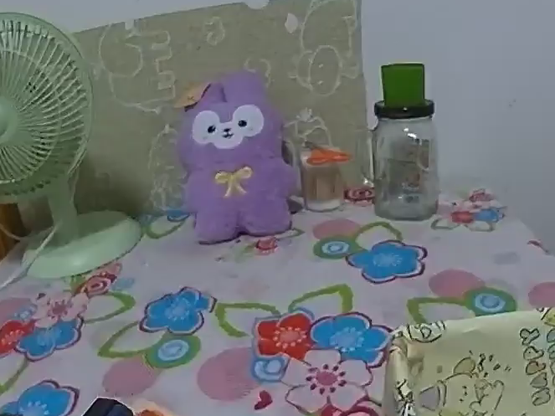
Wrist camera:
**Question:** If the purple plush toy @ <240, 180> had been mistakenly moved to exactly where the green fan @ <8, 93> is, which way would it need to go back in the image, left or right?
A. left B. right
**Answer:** B.

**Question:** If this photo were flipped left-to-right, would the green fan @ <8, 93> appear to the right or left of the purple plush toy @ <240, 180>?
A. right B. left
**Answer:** A.

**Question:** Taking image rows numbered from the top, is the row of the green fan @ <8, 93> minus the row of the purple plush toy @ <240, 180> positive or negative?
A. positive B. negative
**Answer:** B.

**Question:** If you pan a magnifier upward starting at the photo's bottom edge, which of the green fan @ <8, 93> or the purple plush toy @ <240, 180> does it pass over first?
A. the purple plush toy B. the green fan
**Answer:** A.

